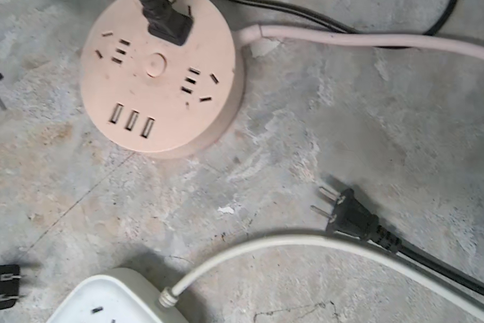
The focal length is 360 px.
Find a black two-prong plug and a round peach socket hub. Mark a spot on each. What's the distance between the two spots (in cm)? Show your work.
Black two-prong plug: pixel (352, 221), depth ≈ 22.5 cm
Round peach socket hub: pixel (160, 92), depth ≈ 23.6 cm
Offset across the image ≈ 14.5 cm
Depth offset = 23.6 - 22.5 = 1.1 cm
Straight-line distance = √(offset across the image² + depth offset²) = √(14.5² + 1.1²) = 14.5 cm
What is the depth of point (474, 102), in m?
0.240
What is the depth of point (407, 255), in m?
0.229
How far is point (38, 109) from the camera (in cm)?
27.9
